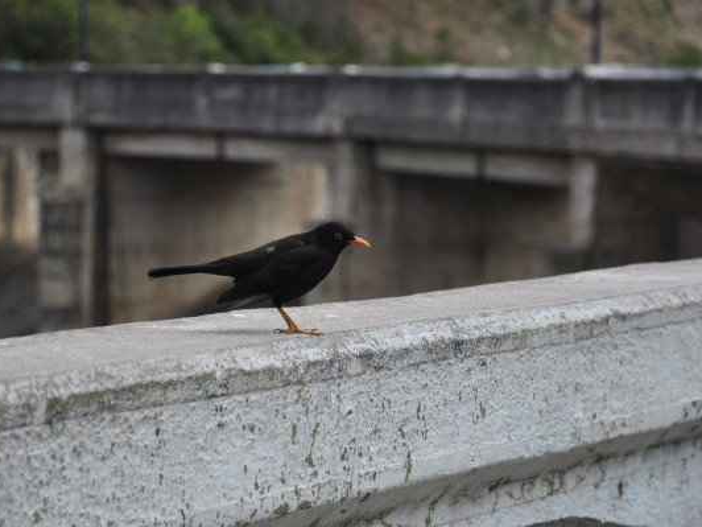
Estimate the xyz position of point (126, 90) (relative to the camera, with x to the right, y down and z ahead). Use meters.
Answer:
(-5.42, -4.16, 35.58)

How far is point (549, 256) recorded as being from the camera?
2447 cm

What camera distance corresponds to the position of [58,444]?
8.70 ft

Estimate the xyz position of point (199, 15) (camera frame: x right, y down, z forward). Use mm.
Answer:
(-6050, -9935, 59198)

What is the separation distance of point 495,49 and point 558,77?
45.6 m

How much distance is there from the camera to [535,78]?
2464cm

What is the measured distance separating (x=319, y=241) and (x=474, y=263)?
27903 millimetres

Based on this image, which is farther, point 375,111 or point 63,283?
point 63,283

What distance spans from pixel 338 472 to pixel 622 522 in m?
1.02

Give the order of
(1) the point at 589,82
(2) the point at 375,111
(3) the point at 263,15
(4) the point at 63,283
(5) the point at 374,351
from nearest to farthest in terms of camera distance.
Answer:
(5) the point at 374,351
(1) the point at 589,82
(2) the point at 375,111
(4) the point at 63,283
(3) the point at 263,15

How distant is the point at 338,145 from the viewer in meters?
30.6

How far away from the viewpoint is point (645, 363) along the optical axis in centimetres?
377

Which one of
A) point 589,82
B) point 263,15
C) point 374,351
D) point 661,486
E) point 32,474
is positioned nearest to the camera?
point 32,474

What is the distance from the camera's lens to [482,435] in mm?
3378

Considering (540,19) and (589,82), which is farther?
(540,19)

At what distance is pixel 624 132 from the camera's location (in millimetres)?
23321

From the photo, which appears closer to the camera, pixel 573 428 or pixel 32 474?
pixel 32 474

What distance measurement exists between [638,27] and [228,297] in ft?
209

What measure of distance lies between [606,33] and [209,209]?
3164 centimetres

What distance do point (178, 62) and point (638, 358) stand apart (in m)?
49.8

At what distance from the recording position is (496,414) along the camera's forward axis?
3419 mm

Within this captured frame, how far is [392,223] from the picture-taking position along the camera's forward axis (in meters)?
31.7

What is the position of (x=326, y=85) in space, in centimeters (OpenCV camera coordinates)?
(-50, -362, 3006)
